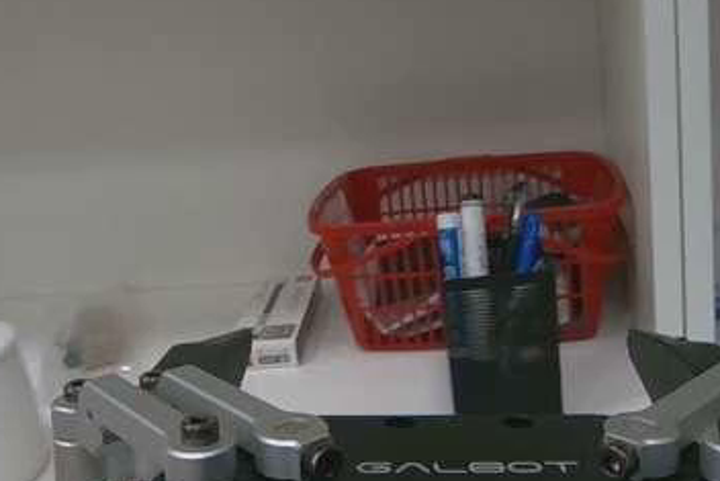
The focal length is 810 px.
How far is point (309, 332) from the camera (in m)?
0.699
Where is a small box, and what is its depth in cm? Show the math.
Location: (281, 312)
Opposite edges: (244, 321), (309, 321)
Size in the image = 309 - 244 = 65 px
True size ≈ 5.7 cm
Distance from the camera = focal length * true size / size in the image = 810 * 5.7 / 65 = 71.0 cm
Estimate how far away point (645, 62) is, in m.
0.499
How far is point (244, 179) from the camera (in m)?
0.798
